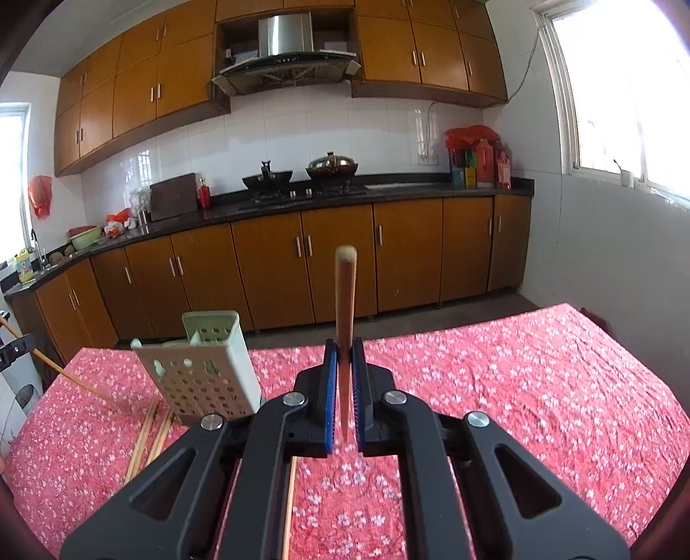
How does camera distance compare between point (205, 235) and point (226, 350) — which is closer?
point (226, 350)

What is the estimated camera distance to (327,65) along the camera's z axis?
1.213 m

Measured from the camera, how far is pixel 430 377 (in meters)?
0.360

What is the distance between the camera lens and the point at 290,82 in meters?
1.392

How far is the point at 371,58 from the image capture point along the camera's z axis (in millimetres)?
1204

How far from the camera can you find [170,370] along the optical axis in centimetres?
24.0

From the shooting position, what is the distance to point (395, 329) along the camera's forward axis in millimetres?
1548

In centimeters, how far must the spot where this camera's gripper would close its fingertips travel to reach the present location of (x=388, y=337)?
140.9

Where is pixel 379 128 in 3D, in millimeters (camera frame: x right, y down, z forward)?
(257, -1118, 1723)

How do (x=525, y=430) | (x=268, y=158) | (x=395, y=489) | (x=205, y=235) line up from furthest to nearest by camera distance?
(x=268, y=158), (x=205, y=235), (x=525, y=430), (x=395, y=489)

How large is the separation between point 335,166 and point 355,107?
64.8 cm

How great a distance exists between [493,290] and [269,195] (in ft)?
5.766

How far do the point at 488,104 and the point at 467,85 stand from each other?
400mm

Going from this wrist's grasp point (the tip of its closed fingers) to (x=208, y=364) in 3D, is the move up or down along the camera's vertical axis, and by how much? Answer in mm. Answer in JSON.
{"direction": "down", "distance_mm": 51}

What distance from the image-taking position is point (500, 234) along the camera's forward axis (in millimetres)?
1527

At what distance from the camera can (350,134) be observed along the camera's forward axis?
1.717m

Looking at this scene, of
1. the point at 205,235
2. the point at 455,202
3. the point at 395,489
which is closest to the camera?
the point at 395,489

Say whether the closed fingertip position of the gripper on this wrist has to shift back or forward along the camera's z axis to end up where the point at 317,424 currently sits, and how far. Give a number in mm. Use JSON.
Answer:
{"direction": "back", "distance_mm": 61}

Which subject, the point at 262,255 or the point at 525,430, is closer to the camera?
the point at 525,430

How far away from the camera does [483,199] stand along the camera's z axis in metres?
1.424

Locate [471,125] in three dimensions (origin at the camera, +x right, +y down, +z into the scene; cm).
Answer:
(106.2, -130.2, 177.9)

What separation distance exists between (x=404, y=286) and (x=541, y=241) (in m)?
1.050

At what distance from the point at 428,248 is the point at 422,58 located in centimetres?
128.1

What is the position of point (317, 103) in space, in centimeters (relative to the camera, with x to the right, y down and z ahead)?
(-19.7, -126.1, 159.7)

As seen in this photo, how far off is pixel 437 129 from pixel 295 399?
7.279ft

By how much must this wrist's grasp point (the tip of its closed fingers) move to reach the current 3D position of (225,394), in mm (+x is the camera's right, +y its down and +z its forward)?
(-138, 95, 134)

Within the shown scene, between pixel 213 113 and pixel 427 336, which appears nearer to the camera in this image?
pixel 427 336
